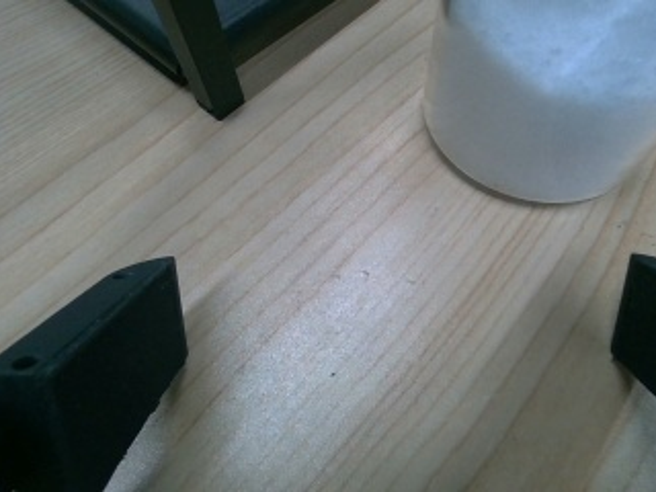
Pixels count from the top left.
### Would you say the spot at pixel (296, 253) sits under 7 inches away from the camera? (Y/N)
Y

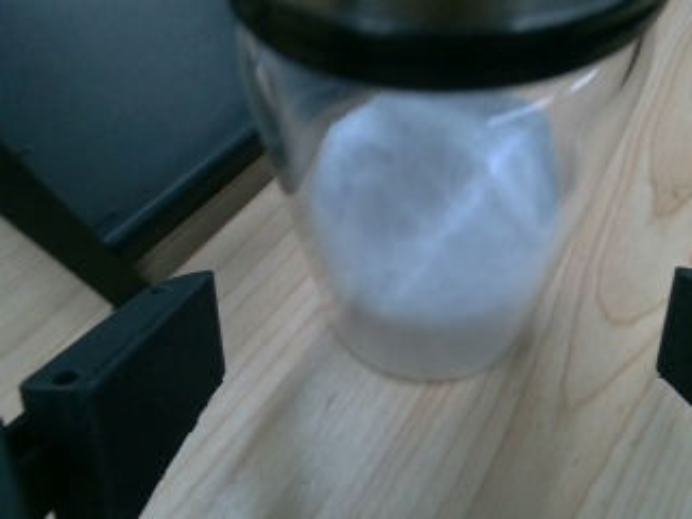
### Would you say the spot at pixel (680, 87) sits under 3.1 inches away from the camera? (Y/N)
N

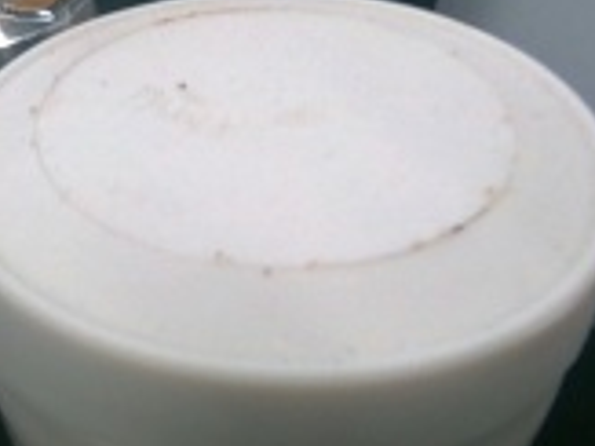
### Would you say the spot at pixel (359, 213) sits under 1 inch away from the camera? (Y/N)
N

